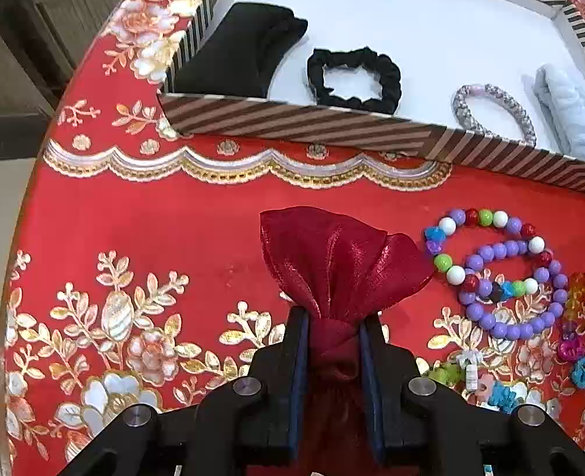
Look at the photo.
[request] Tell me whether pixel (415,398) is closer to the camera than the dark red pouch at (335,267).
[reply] Yes.
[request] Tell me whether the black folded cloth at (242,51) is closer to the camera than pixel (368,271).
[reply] No.
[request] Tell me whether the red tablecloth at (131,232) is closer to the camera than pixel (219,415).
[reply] No.
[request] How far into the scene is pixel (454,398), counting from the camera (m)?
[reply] It's about 0.071 meters away.
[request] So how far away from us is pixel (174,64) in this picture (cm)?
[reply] Maybe 18.1 centimeters.
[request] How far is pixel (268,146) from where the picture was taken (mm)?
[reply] Maybe 202 millimeters.
